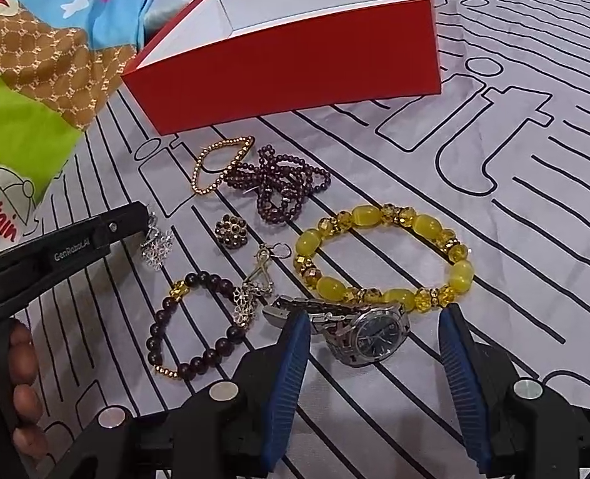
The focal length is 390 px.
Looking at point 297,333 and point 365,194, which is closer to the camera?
point 297,333

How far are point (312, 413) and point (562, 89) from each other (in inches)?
9.15

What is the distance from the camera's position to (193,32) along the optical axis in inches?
13.18

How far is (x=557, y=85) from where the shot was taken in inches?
7.45

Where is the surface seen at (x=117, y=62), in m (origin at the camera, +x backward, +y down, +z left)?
(-0.476, -0.244, 0.268)

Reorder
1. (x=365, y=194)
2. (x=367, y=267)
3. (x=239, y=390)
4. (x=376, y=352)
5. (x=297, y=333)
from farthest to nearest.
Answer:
(x=365, y=194) → (x=367, y=267) → (x=376, y=352) → (x=297, y=333) → (x=239, y=390)

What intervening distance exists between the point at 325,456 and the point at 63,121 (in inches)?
19.88

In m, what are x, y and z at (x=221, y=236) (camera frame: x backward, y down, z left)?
(-0.209, -0.001, 0.040)

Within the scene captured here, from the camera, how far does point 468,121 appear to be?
7.83 inches

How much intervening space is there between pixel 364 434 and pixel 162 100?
0.260 metres

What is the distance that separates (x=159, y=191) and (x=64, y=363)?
138 mm

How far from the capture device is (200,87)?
0.254 meters

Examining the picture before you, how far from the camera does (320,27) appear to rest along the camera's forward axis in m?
0.197

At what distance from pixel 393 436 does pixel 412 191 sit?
0.118m

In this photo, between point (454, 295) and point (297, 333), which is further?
point (454, 295)

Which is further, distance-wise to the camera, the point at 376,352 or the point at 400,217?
the point at 400,217

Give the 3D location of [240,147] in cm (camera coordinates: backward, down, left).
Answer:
(-25.7, -6.2, 3.8)

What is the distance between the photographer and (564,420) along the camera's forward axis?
0.190 ft

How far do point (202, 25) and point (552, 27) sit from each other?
0.327 m

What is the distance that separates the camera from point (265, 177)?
22.2 centimetres

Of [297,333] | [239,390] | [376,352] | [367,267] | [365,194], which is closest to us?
[239,390]

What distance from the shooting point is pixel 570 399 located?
109mm

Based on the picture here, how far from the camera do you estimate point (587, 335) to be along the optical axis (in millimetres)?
118
